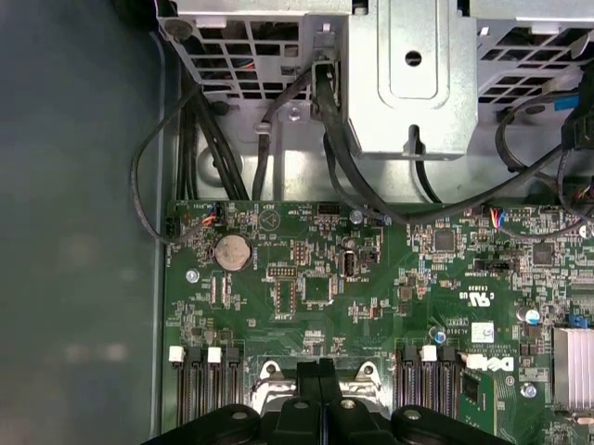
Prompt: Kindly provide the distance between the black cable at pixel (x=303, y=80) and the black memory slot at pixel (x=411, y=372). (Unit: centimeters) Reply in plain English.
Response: The black cable at pixel (x=303, y=80) and the black memory slot at pixel (x=411, y=372) are 17.0cm apart.

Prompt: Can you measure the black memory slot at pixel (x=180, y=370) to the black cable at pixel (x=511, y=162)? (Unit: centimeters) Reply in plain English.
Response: The distance of the black memory slot at pixel (x=180, y=370) from the black cable at pixel (x=511, y=162) is about 21.9cm.

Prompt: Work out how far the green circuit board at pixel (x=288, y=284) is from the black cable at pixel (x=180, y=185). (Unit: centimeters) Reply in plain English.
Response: Measured point to point, the green circuit board at pixel (x=288, y=284) and the black cable at pixel (x=180, y=185) are 8.9cm apart.

